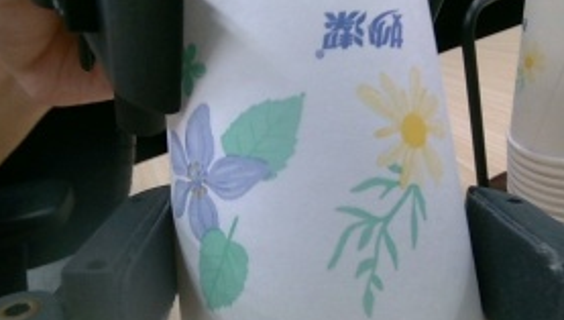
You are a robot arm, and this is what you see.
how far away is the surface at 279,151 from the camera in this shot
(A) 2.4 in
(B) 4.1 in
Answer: (A) 2.4 in
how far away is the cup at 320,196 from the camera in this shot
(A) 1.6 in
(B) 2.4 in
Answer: (B) 2.4 in
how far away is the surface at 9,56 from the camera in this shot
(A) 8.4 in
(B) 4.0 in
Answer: (A) 8.4 in
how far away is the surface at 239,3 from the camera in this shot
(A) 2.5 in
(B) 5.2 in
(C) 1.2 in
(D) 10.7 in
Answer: (A) 2.5 in
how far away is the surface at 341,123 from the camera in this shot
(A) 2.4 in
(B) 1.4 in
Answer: (A) 2.4 in
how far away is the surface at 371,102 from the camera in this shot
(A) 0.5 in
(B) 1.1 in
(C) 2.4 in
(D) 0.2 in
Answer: (C) 2.4 in
